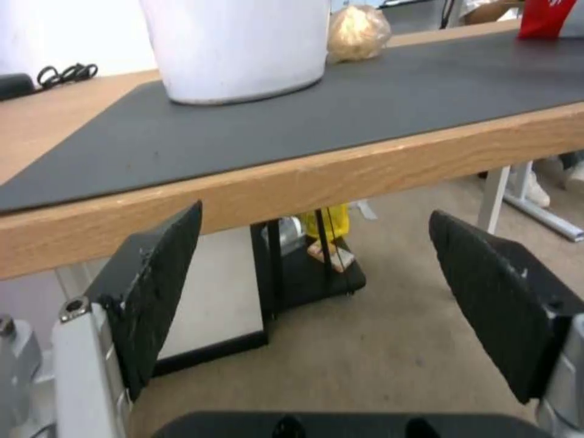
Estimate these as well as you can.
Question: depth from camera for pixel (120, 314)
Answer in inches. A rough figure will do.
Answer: 3in.

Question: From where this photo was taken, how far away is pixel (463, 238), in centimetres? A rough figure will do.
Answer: 10cm.

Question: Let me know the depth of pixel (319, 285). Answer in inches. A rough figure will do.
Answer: 47in.

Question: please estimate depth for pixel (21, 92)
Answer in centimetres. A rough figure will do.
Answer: 54cm.

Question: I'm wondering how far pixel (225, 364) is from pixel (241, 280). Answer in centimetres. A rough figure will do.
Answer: 25cm.

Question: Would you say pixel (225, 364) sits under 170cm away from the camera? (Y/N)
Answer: Y.

